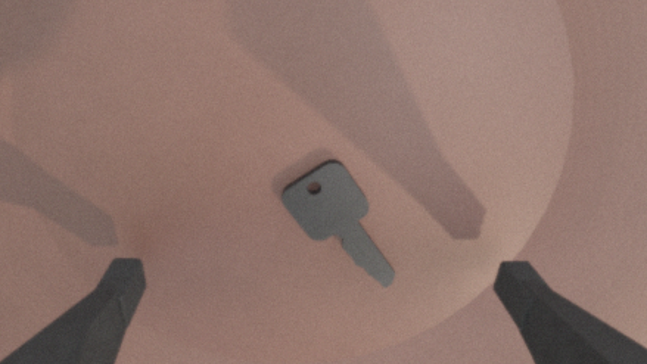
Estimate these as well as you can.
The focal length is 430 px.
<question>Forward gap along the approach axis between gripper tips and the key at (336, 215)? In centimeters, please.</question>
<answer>0.6 cm</answer>
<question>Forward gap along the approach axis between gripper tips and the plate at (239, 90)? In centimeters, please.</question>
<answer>0.9 cm</answer>
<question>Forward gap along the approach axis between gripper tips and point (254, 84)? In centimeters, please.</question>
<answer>0.9 cm</answer>
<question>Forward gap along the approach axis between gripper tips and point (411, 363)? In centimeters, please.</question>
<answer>0.7 cm</answer>
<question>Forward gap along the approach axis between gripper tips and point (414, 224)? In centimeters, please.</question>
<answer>1.0 cm</answer>
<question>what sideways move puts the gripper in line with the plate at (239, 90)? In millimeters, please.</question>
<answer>Left 21 mm</answer>
